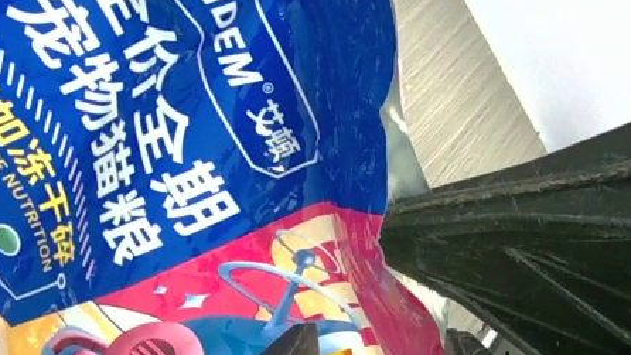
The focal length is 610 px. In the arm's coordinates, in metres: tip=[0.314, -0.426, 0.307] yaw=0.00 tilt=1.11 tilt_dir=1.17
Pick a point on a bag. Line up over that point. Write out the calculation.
Bag: pixel (128, 133)
Going straight down, the gripper lands at: (92, 326)
Gap right in the picture: about -0.046 m (as if seen from straight overhead; perspective puts the point's pixel right of the landing spot)
Gap up in the picture: about 0.055 m
Picture right, in the arm's axes = (cos(yaw), sin(yaw)) = (cos(0.00), sin(0.00)) = (1.000, 0.000)
Picture up, in the arm's axes = (-sin(yaw), cos(yaw)) = (0.000, 1.000)
Move = gap right * picture right + gap up * picture up = -0.046 * (1.000, 0.000) + 0.055 * (0.000, 1.000) = (-0.046, 0.055) m
New position = tip + move = (0.314, -0.426) + (-0.046, 0.055) = (0.268, -0.371) m
Length of the move = sqrt((-0.046)^2 + 0.055^2) = 0.072 m
Lined up before the move (within 0.02 m)? 0.072 >= 0.02, so no
